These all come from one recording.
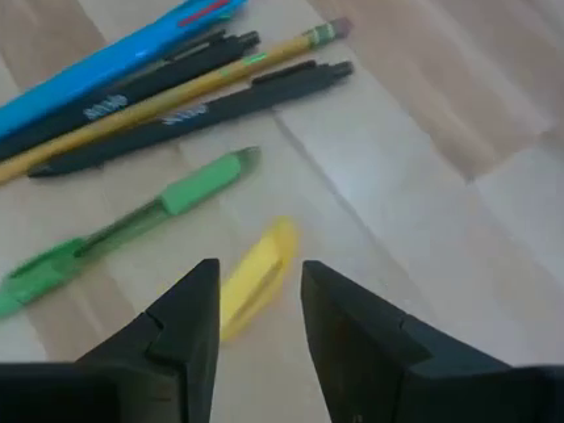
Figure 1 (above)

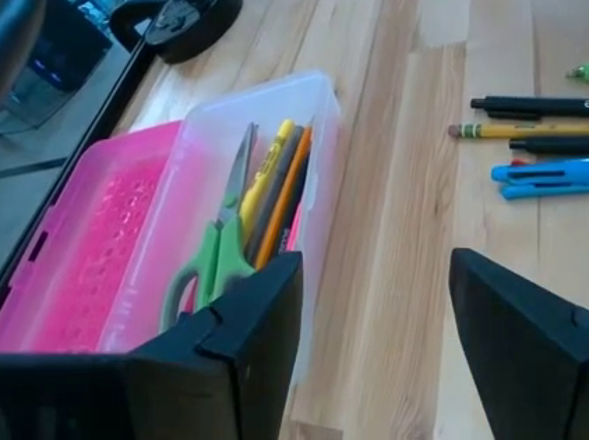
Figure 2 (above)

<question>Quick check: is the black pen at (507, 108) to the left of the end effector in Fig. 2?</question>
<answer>no</answer>
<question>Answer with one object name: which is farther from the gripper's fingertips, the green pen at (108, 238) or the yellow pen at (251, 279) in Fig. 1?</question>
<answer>green pen</answer>
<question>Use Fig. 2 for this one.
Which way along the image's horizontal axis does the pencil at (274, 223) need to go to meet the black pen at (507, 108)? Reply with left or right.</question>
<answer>right</answer>
